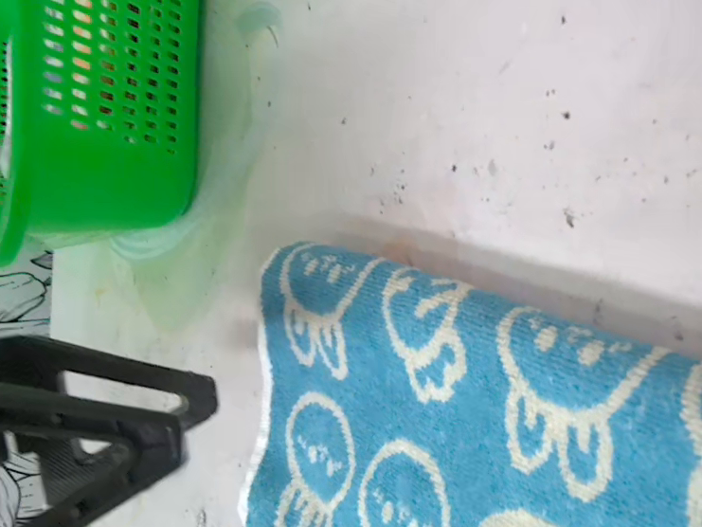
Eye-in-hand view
**Question:** Given pixel (486, 46) and pixel (288, 258), return the one closer to the camera.
**Answer:** pixel (486, 46)

**Question:** Which is nearer in depth, pixel (669, 354) or pixel (531, 236)?
**Answer:** pixel (669, 354)

**Question:** If you measured straight from pixel (502, 380) to pixel (531, 236) with a ruler, what would you get? Round it.
**Answer:** roughly 2 in

**Question:** What depth does the camera see pixel (634, 187) at? Round it.
**Answer:** roughly 7 in

**Question:** Estimate the camera's range to pixel (513, 339). Round it.
**Answer:** roughly 7 in

**Question:** Guess how far pixel (502, 380) is from the lens. Round it.
**Answer:** roughly 7 in

**Question:** Now find how far pixel (669, 354) is from pixel (513, 339). Round it.
**Answer:** roughly 2 in

